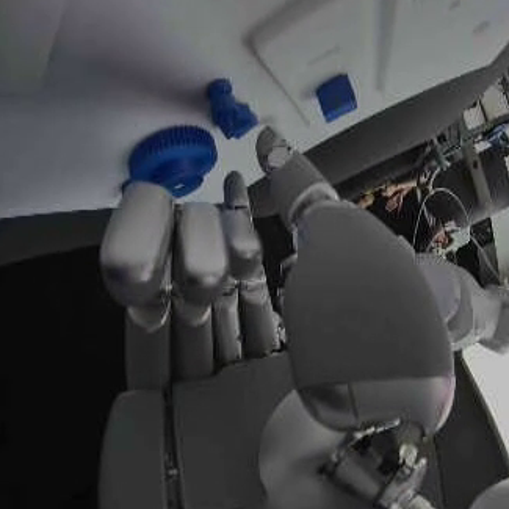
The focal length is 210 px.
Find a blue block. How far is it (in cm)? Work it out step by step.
Location: (335, 96)
Edges: (329, 79), (343, 114)
Size in pixels = √((343 − 329)² + (114 − 79)²) = 38 px
True size ≈ 1.9 cm
Depth = focal length × true size / size in pixels = 210 × 1.9 / 38 = 10.5 cm
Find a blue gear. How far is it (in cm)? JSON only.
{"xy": [171, 157], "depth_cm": 11.1}
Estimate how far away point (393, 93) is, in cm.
16.5
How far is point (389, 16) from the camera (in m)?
0.076
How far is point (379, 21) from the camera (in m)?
0.081
